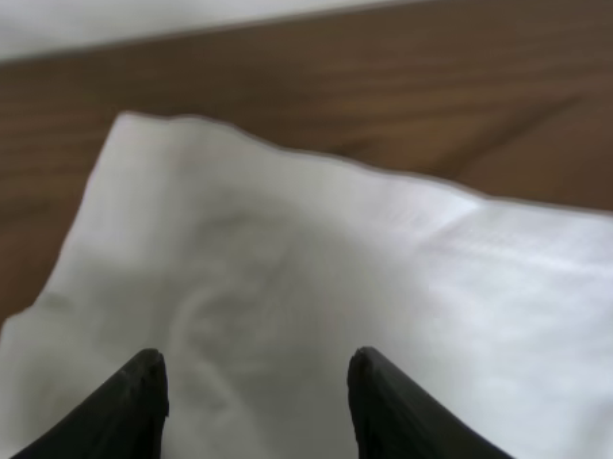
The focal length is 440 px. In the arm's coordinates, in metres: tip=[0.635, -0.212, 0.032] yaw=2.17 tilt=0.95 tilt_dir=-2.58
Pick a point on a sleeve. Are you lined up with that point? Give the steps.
Sleeve: at (182, 175)
Where the gripper would land if lowered straight down: (249, 386)
Gap right in the picture ≈ -0.024 m
Gap up in the picture ≈ 0.065 m
Picture right, in the arm's axes = (cos(yaw), sin(yaw)) = (cos(2.17), sin(2.17)) = (-0.564, 0.826)
Picture up, in the arm's axes = (-sin(yaw), cos(yaw)) = (-0.826, -0.564)
Move = gap right × picture right + gap up × picture up = -0.024 × (-0.564, 0.826) + 0.065 × (-0.826, -0.564) = (-0.040, -0.056) m
New position = tip + move = (0.635, -0.212) + (-0.040, -0.056) = (0.595, -0.268) m
Distance to move = √((-0.040)² + (-0.056)²) = 0.069 m
Lined up (within 0.02 m)? 0.069 ≥ 0.02, so no
